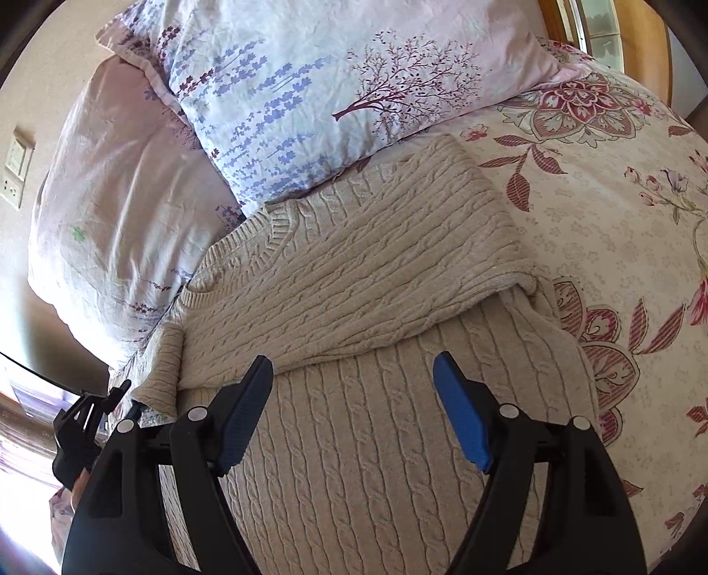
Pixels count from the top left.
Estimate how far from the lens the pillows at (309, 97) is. Approx. 0.187 metres.
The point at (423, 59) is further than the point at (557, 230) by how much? Approx. 0.026 metres.
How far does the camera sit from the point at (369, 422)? Approx. 0.141 metres.
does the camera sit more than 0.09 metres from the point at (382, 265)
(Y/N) Y.
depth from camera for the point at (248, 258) Approx. 0.282 metres.
